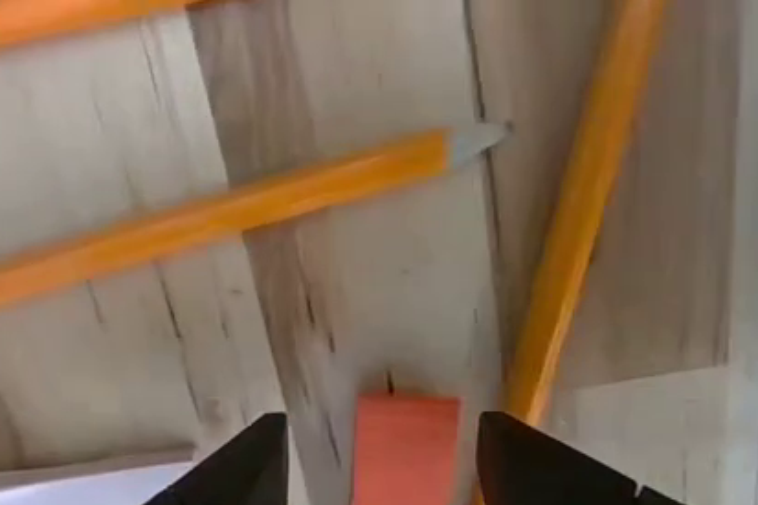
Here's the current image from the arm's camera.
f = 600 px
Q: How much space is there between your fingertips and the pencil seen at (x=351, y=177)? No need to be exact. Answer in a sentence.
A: The gap between the jaw tips and the pencil seen at (x=351, y=177) is about 2 in.
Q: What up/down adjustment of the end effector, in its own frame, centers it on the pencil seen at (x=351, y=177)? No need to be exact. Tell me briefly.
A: You'd move 2 in up.
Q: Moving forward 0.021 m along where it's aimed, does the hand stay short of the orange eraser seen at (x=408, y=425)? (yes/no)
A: no
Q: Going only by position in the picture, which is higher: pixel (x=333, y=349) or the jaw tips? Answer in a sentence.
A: In the picture, pixel (x=333, y=349) appears higher than the jaw tips.
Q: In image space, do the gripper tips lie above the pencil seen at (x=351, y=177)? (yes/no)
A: No.
